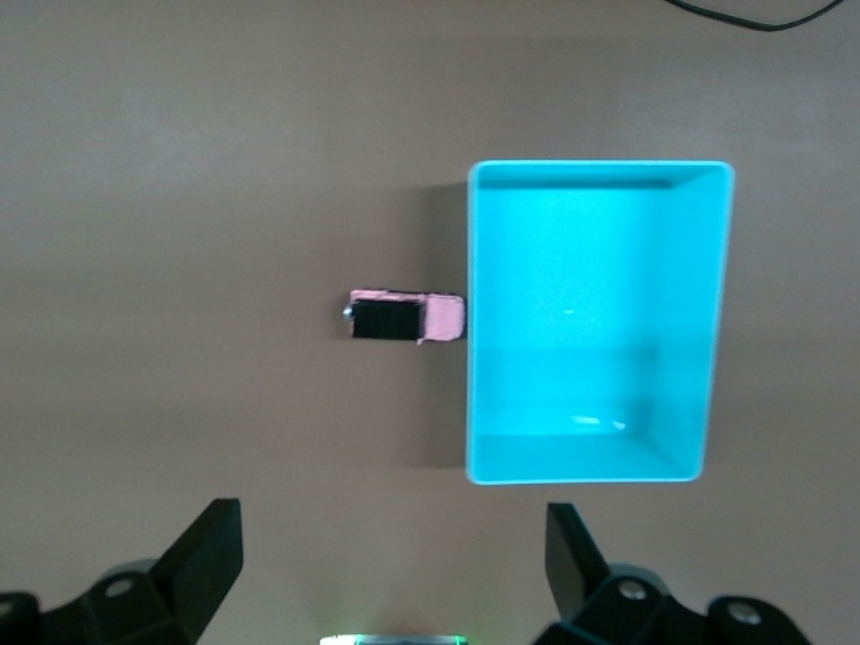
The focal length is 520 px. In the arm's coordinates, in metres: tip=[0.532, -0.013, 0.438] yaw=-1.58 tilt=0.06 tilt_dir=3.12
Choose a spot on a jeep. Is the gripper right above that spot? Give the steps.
Jeep: at (403, 319)
Spot straight below the gripper: (419, 313)
Error right in the picture ≈ -0.017 m
Error up in the picture ≈ -0.006 m
Picture right, in the arm's axes = (cos(yaw), sin(yaw)) = (cos(-1.58), sin(-1.58)) = (-0.009, -1.000)
Picture up, in the arm's axes = (-sin(yaw), cos(yaw)) = (1.000, -0.009)
Move = error right · picture right + error up · picture up = -0.017 · (-0.009, -1.000) + (-0.006) · (1.000, -0.009) = (-0.006, 0.017) m
Target = tip + move = (0.532, -0.013) + (-0.006, 0.017) = (0.526, 0.004) m
Distance to move = √((-0.006)² + 0.017²) = 0.018 m
Lined up (within 0.02 m)? 0.018 < 0.02, so yes
